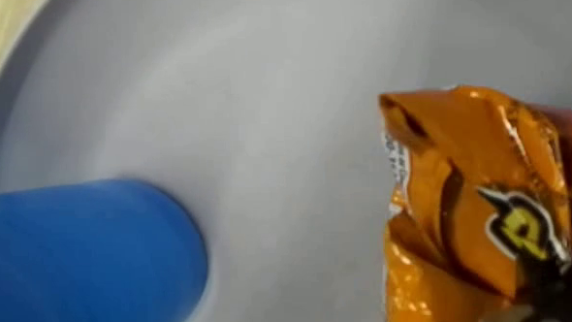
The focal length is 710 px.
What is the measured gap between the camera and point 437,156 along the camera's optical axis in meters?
0.153

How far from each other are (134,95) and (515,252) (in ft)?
0.483

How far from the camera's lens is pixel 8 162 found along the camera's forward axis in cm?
25.9

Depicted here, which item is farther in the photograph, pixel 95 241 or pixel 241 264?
pixel 241 264

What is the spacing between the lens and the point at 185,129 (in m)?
0.244

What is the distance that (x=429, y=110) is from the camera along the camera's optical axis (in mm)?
159

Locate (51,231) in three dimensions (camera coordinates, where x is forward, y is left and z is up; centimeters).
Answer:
(18.8, 5.7, -1.8)

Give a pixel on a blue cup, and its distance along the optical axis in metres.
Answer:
(56, 284), 0.172 metres

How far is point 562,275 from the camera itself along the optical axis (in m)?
0.142

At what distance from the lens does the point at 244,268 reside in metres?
0.245

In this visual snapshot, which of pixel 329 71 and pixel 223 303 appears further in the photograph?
pixel 223 303

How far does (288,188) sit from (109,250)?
0.062 meters

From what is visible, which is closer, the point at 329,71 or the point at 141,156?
the point at 329,71

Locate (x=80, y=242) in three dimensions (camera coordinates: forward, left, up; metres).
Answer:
(0.192, 0.051, -0.021)

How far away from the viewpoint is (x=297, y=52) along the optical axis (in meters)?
0.229

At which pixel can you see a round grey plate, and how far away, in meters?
(279, 21), 0.229 meters

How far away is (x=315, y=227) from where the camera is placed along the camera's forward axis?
0.771ft

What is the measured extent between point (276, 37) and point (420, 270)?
4.10 inches

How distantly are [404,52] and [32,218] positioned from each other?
112 mm
